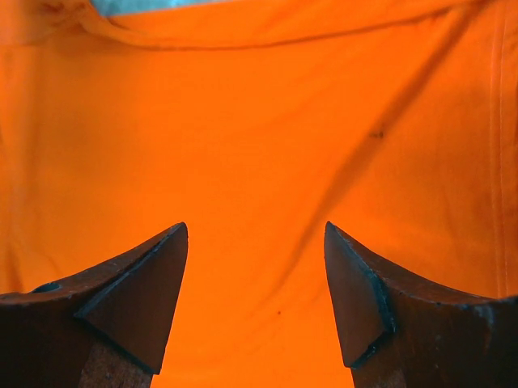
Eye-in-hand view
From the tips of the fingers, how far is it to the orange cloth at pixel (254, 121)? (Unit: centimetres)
Approximately 15.9 centimetres.
